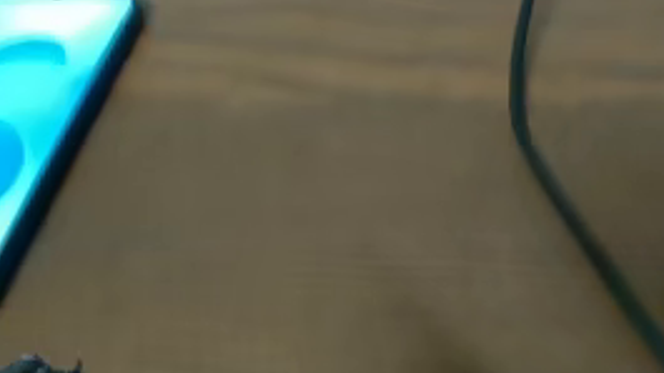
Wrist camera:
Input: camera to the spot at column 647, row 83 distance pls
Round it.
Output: It's roughly 28 cm from the lens.
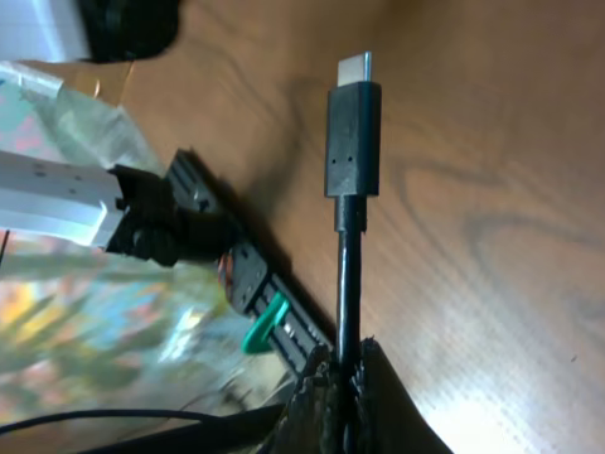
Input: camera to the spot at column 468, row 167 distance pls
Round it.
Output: It's roughly 34 cm from the lens.
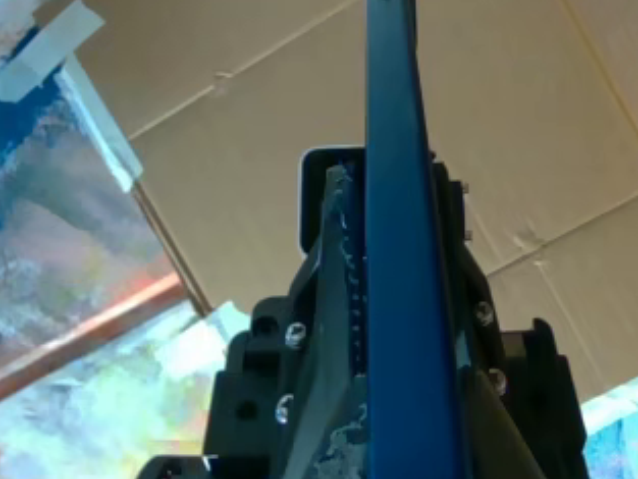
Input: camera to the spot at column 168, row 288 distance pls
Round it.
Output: It's roughly 90 cm from the lens.
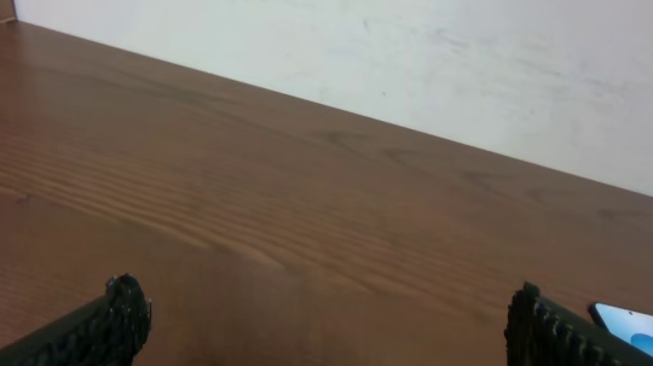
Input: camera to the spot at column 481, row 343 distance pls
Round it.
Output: It's roughly 31 cm from the lens.
